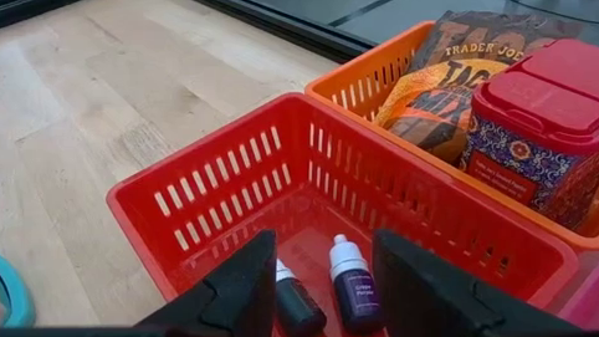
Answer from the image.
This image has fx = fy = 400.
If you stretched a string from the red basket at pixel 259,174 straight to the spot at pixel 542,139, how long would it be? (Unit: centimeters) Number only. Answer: 13.4
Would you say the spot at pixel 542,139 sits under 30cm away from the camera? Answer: yes
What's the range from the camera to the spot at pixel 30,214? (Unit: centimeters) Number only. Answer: 25.2
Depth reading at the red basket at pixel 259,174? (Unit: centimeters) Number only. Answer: 22.2
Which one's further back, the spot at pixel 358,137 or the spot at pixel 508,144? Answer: spot at pixel 358,137
